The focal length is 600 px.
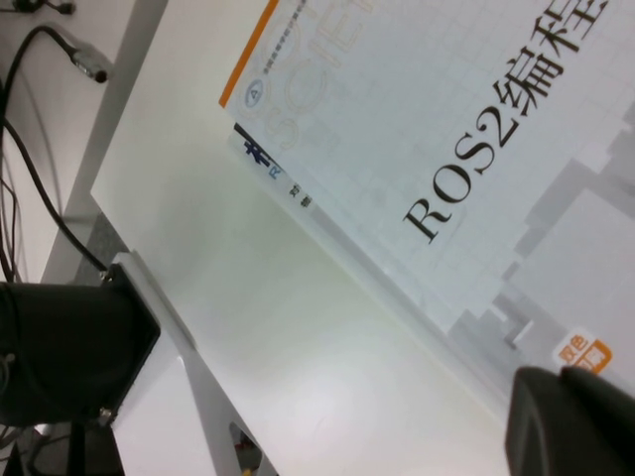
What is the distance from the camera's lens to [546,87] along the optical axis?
0.213 metres

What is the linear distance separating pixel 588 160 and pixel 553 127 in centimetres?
1.8

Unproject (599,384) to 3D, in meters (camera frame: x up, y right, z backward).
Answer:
(-0.023, 0.050, -0.106)

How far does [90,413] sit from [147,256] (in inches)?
4.71

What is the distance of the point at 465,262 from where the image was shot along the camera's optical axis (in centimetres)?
23.0

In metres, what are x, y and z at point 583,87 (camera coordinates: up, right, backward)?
(0.055, 0.090, -0.204)

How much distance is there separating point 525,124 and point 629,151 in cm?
3.7

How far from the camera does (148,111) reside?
18.69 inches

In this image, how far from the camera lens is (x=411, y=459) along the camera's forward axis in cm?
29.4

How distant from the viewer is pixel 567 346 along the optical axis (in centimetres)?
20.3

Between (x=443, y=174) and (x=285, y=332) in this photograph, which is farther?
(x=285, y=332)

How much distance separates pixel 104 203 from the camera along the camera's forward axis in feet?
1.673

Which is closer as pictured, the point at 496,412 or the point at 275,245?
the point at 496,412

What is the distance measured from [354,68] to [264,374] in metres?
0.189

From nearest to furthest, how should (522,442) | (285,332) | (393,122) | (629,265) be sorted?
(522,442) < (629,265) < (393,122) < (285,332)

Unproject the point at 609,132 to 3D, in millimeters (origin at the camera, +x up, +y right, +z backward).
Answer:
(39, 95, -197)

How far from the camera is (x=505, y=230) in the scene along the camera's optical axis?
219 mm

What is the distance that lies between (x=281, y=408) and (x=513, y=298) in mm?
182

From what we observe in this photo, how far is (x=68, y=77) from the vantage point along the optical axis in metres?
0.572

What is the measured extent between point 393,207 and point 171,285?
232 millimetres

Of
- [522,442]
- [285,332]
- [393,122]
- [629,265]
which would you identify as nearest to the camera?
[522,442]

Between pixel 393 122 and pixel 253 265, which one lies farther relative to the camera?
pixel 253 265

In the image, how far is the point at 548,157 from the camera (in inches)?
8.28
